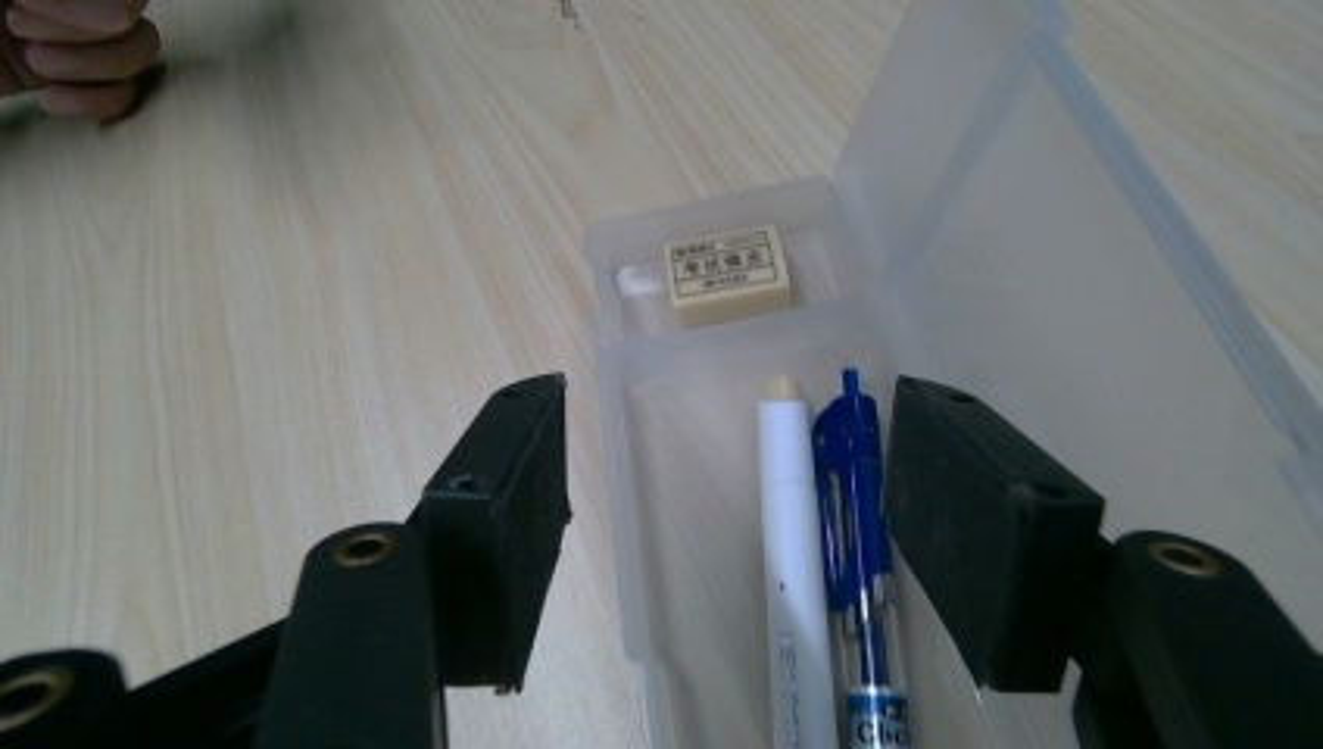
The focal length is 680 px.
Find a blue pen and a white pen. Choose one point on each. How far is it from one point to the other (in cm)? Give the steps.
Blue pen: at (847, 429), depth ≈ 16.2 cm
White pen: at (790, 538), depth ≈ 15.1 cm
Offset across the image ≈ 2.8 cm
Depth offset = 16.2 − 15.1 = 1.1 cm
Total distance = √(offset across the image² + depth offset²) = √(2.8² + 1.1²) = 3.0 cm
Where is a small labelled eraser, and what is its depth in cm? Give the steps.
Position in the image: (728, 279)
Edges: (672, 287), (785, 266)
Apparent size = √((785 − 672)² + (287 − 266)²) = 115 px
True size ≈ 3.2 cm
Depth = focal length × true size ÷ apparent size = 680 × 3.2 ÷ 115 = 18.9 cm
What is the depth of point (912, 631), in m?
0.15
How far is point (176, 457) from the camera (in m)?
0.20
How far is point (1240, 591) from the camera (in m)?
0.06
